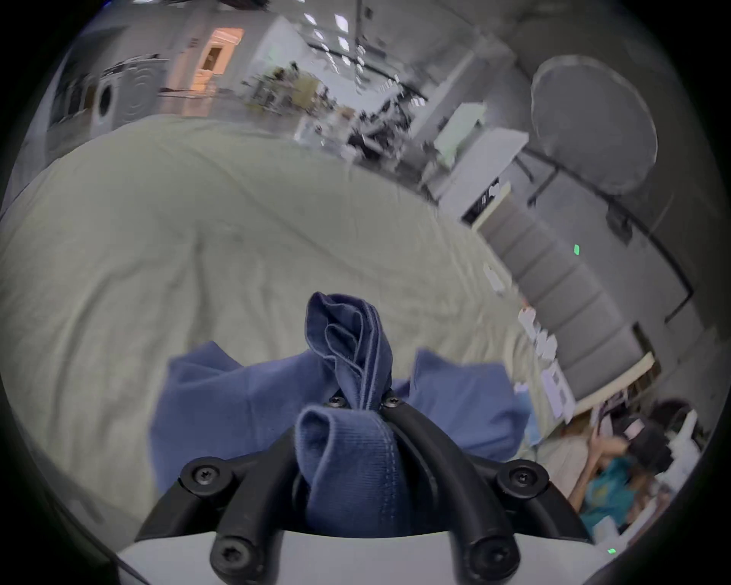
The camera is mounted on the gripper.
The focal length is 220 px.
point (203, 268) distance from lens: 22 centimeters
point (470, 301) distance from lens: 52 centimeters
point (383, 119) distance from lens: 301 centimeters
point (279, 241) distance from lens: 32 centimeters
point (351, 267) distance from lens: 37 centimeters
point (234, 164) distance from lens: 41 centimeters
